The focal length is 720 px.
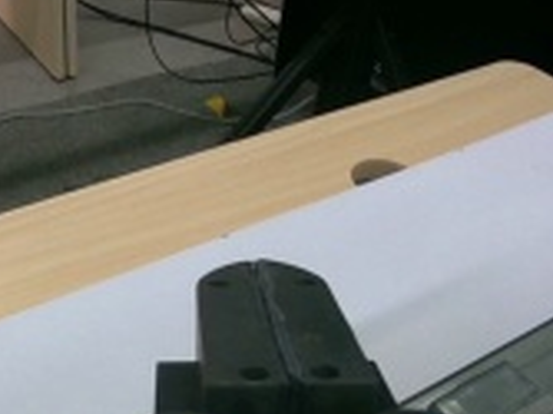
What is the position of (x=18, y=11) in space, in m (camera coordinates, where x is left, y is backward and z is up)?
(0.561, -1.537, 0.423)

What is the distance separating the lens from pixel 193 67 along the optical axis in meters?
1.588

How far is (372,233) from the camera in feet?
1.376

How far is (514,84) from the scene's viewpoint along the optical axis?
21.86 inches

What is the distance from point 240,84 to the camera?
1535 millimetres

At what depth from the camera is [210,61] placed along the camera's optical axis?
1615mm

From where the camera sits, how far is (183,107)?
1452 millimetres

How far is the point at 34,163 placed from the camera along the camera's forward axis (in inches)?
50.47

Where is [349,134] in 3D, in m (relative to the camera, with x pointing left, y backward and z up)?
(-0.049, -0.516, 0.050)

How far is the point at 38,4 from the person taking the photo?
4.938ft

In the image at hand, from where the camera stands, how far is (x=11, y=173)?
4.130 ft
